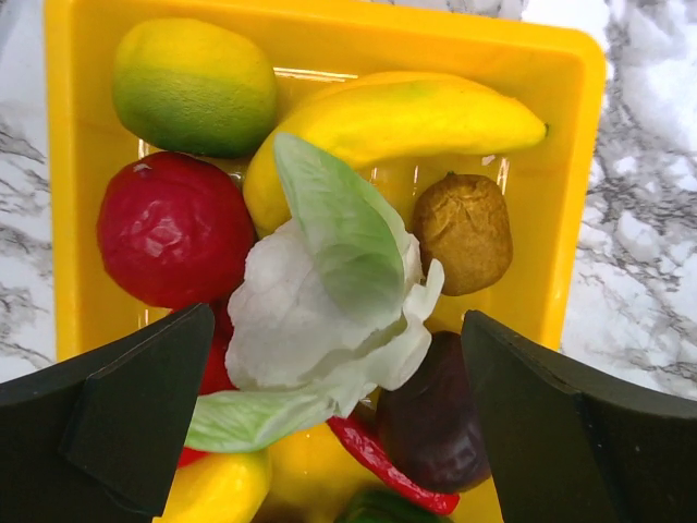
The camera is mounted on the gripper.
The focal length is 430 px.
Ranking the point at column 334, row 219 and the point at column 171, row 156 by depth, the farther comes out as the point at column 171, row 156.
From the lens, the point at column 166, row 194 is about 7.2 in away.
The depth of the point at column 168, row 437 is 4.5 in.
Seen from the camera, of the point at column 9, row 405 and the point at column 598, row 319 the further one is the point at column 598, row 319.
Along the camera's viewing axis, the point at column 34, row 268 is 9.8 in out.
